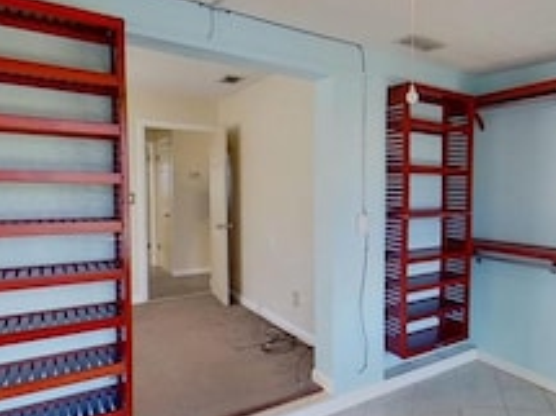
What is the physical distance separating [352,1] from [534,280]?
215 cm

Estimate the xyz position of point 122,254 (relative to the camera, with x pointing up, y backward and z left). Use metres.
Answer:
(-0.19, -2.27, 0.58)

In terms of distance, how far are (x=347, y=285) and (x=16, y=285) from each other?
5.53 ft

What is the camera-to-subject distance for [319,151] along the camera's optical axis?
3.02 meters

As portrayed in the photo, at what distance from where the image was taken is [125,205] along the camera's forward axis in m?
2.22

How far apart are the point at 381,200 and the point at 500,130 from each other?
3.49ft

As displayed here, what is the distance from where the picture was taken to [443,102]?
323 cm

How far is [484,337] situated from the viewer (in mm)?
3409

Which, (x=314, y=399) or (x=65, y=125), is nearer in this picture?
(x=65, y=125)

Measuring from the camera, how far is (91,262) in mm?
2333

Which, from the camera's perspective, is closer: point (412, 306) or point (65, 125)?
point (65, 125)

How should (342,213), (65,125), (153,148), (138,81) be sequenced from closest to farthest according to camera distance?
(65,125), (342,213), (138,81), (153,148)

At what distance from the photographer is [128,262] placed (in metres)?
2.25

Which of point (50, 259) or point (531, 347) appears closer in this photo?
point (50, 259)

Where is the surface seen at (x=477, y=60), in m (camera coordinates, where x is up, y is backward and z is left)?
(0.98, -3.02, -1.36)

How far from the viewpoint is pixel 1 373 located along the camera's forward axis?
7.38 feet

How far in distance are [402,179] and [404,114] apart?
1.34 feet

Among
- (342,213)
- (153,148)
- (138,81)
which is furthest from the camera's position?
(153,148)

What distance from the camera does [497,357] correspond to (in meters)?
3.32

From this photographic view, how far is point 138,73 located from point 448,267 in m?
2.99

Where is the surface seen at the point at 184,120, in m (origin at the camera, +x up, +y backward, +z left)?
(0.92, -5.52, 0.81)

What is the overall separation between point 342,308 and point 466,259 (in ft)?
3.30

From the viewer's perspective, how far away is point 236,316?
5.05m
